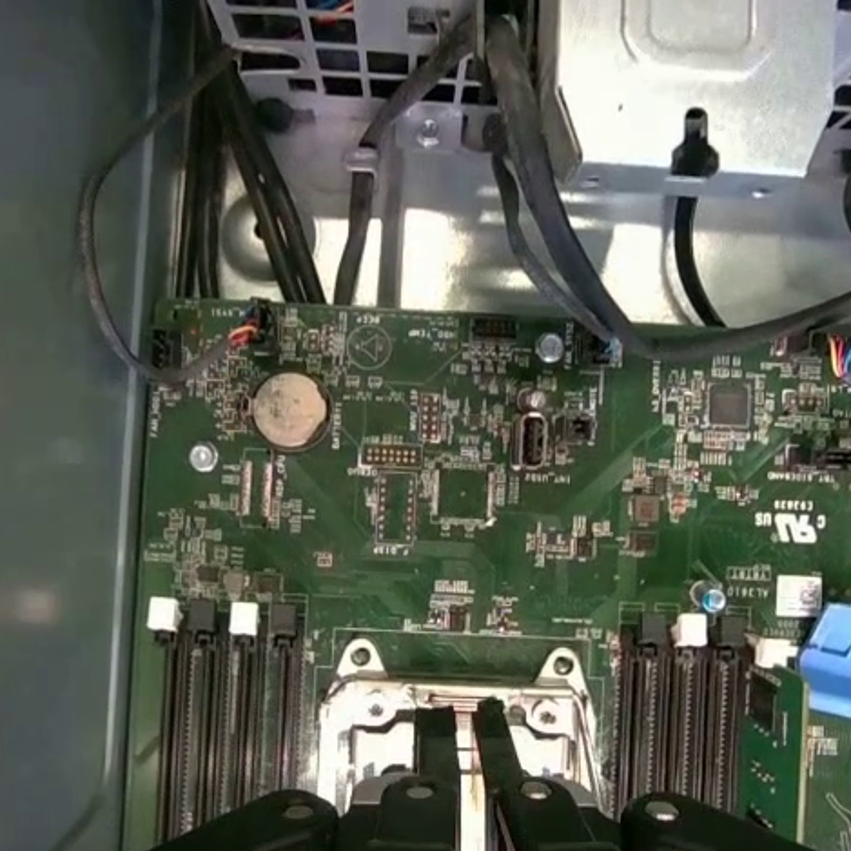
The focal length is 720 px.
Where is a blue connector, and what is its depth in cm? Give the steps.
Pixel: (837, 648)
Opposite edges: (822, 712), (850, 605)
Size in the image = sqrt((850 - 822)^2 + (712 - 605)^2) = 111 px
True size: about 3.0 cm
Distance = focal length * true size / size in the image = 720 * 3.0 / 111 = 19.5 cm
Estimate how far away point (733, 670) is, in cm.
19.4
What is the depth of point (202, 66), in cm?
19.2
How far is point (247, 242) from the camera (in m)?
0.217
